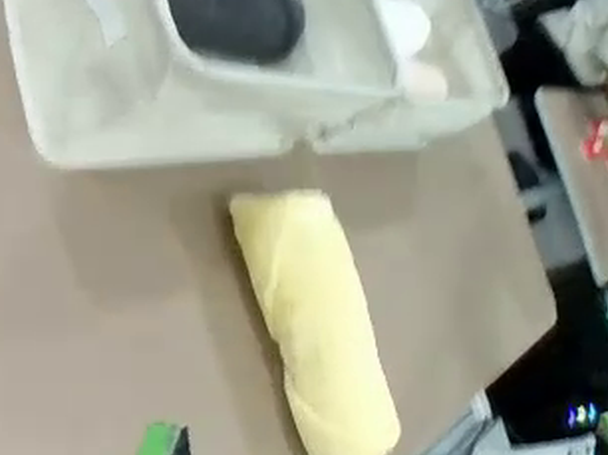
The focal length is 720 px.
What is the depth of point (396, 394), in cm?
68.7
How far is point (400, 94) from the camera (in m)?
0.578
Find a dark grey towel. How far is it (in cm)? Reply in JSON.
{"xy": [233, 10], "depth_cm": 51.5}
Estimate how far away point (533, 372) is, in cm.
220.0
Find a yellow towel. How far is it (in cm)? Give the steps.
Location: (291, 235)
Endpoints: (275, 339), (366, 310)
Size in pixels = √((366 - 275)² + (339 - 310)²) = 96 px
Actual size ≈ 7.2 cm
Distance from the camera = focal length × actual size / size in pixels = 720 × 7.2 / 96 = 54.0 cm
